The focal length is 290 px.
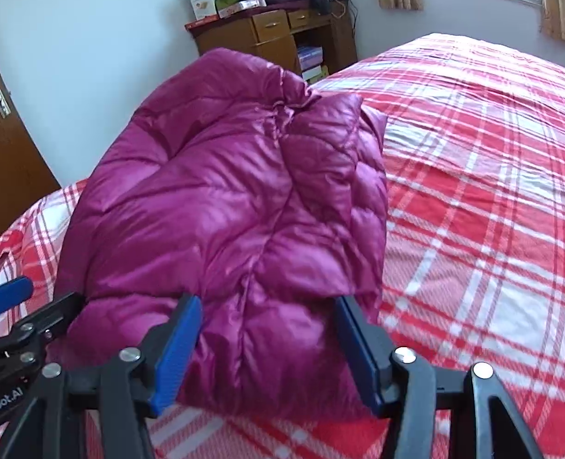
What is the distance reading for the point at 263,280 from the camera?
5.51 inches

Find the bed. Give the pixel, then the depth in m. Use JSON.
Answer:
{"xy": [505, 199], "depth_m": 0.188}

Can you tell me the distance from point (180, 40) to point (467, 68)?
5.466 feet

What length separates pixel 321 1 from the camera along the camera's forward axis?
4.587 feet

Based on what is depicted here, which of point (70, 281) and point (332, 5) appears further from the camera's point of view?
point (332, 5)

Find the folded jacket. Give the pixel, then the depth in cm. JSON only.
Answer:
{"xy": [228, 208], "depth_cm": 16.5}

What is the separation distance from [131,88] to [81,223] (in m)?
1.64

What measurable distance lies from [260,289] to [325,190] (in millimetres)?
75

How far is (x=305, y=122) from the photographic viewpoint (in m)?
0.21

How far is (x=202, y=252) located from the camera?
0.14 meters

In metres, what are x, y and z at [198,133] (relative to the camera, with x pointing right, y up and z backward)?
(-0.070, 0.081, -0.222)

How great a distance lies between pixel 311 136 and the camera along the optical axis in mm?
203

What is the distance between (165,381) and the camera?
0.07m

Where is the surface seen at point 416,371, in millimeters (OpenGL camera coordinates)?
(39, -41, -69)

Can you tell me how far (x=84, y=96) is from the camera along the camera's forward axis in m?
1.17

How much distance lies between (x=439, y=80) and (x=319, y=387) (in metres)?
0.52

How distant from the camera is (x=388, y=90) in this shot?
38.9 cm

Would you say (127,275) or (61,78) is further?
(61,78)

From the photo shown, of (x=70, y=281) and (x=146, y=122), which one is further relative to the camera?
(x=146, y=122)
